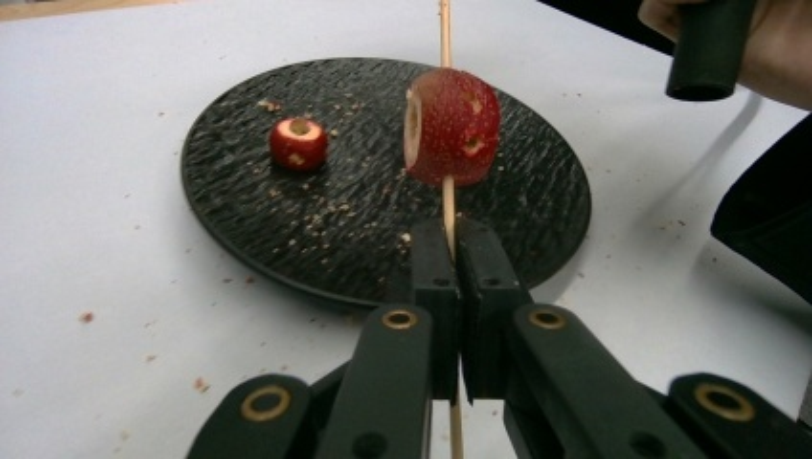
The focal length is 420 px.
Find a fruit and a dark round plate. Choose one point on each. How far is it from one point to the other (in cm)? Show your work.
Fruit: pixel (452, 109), depth ≈ 8.3 cm
Dark round plate: pixel (315, 226), depth ≈ 18.7 cm
Gap across the image ≈ 5.5 cm
Depth gap = 18.7 - 8.3 = 10.4 cm
Straight-line distance = sqrt(gap across the image^2 + depth gap^2) = sqrt(5.5^2 + 10.4^2) = 11.8 cm
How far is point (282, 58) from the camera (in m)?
0.323
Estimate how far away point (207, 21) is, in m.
0.353
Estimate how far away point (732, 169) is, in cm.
29.7
